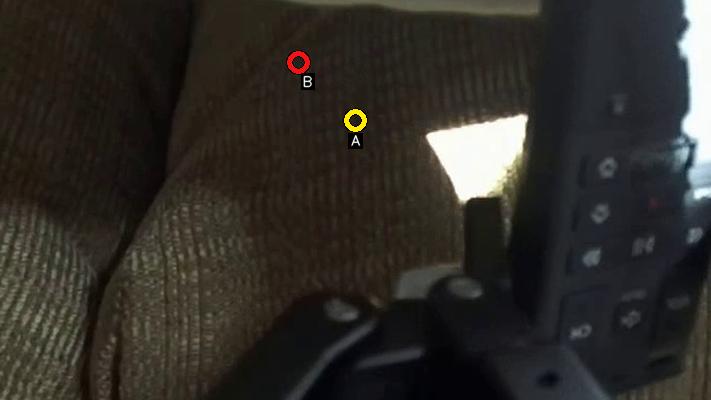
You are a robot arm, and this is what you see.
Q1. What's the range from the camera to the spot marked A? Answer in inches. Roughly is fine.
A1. 10 inches

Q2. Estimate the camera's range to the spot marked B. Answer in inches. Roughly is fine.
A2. 11 inches

